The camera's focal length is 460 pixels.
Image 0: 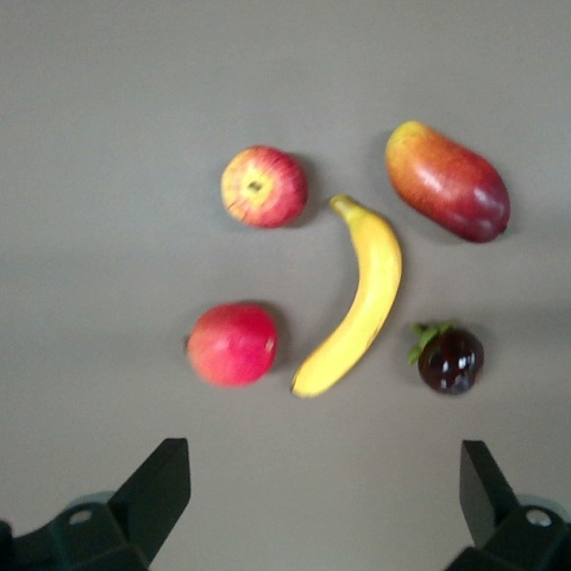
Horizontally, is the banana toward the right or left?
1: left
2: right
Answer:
2: right
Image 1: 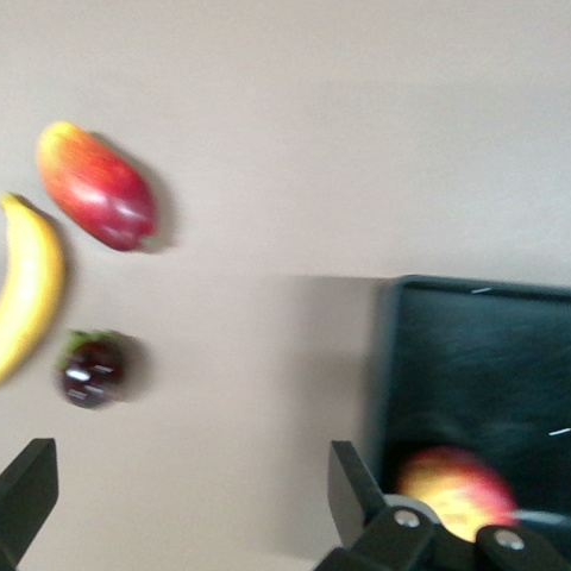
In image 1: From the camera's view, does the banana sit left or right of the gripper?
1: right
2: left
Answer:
2: left
